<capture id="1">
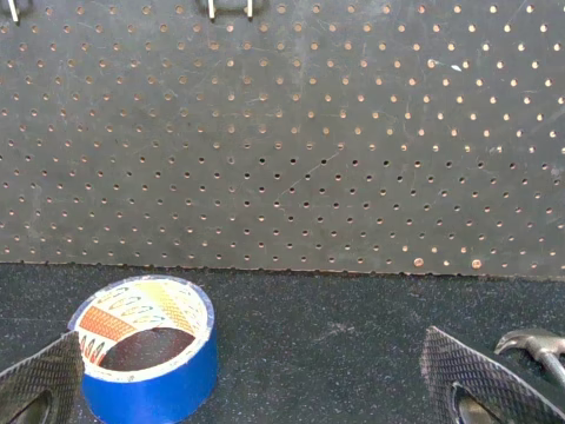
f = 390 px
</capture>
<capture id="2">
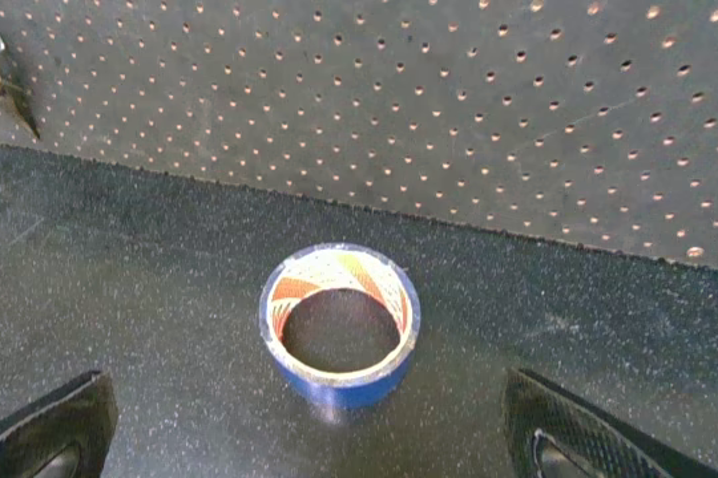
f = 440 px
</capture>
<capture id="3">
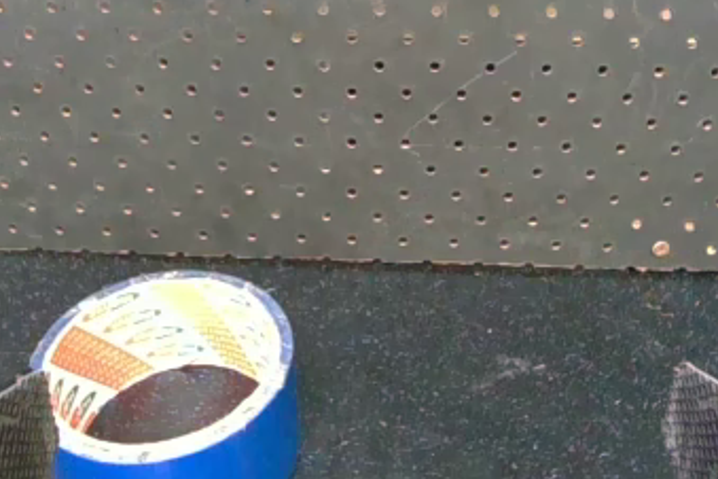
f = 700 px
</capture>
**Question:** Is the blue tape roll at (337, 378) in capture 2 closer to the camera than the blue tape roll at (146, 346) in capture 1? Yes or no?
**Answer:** Yes.

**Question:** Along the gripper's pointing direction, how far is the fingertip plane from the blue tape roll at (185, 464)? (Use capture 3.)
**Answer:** 67 millimetres.

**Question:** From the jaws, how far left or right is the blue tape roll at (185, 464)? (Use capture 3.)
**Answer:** 55 millimetres left.

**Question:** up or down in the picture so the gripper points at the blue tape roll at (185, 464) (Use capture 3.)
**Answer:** Down.

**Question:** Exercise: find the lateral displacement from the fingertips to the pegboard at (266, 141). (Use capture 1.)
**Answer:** 7 millimetres right.

